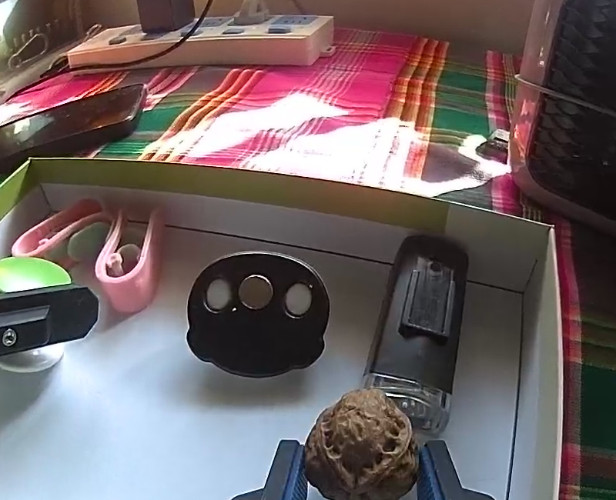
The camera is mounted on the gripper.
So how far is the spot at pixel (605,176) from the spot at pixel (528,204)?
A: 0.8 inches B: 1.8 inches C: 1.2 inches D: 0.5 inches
B

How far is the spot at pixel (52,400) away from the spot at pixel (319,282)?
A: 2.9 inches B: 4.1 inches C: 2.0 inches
B

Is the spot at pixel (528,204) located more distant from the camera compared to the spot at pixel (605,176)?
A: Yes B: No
A

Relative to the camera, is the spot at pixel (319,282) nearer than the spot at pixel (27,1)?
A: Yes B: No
A

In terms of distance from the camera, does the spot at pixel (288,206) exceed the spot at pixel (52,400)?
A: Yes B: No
A

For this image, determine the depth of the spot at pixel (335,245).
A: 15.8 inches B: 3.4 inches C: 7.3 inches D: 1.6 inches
C

